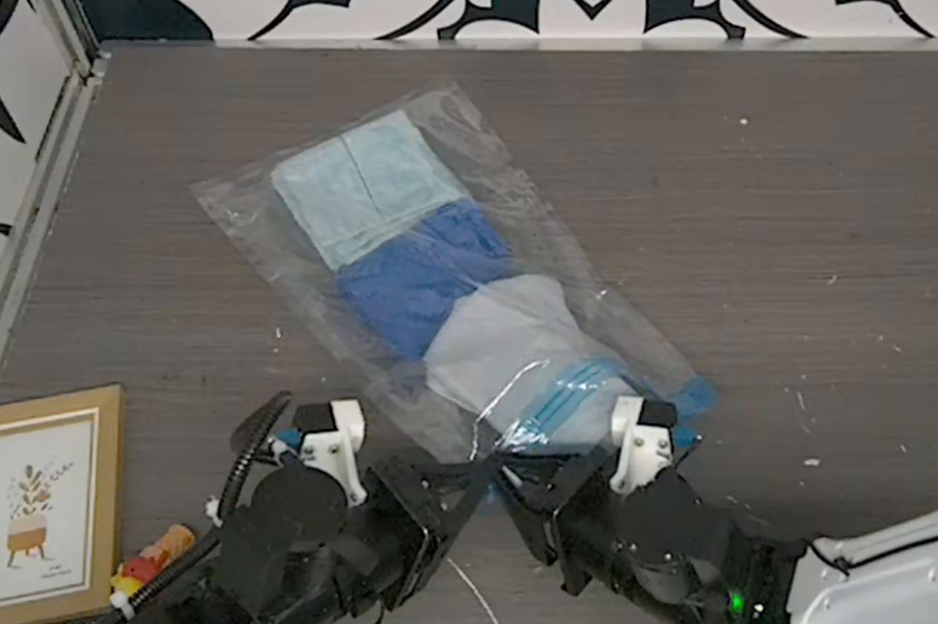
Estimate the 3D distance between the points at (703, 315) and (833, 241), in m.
0.167
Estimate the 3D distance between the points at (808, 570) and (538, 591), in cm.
28.6
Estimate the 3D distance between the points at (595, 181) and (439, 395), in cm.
29.3
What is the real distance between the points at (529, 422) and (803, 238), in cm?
38.2
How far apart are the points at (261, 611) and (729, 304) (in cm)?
54.0
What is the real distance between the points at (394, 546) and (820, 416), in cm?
41.2
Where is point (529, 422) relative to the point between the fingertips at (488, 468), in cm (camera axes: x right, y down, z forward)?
3.1, -3.3, 0.8
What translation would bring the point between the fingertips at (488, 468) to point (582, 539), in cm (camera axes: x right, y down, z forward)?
6.9, 2.5, -8.4
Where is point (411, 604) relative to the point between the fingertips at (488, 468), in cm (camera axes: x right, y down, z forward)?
-5.0, 7.5, -7.0
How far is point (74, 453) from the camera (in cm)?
91.3
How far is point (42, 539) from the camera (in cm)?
87.0
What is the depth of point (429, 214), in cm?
104.0
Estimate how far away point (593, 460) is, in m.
0.747
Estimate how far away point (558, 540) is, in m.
0.733
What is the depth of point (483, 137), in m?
1.127
